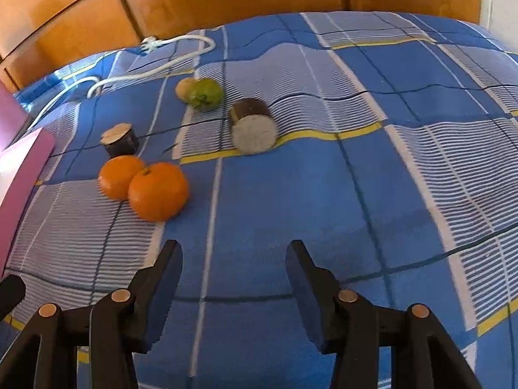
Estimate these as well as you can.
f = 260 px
If the photo were rotated a quarter turn counterclockwise, would the pink-rimmed white tray at pixel <25, 177> end up nearer the bottom or top? bottom
Turning the photo upside down by flipping it top to bottom, on which side would the pink-rimmed white tray at pixel <25, 177> appear, right or left? left
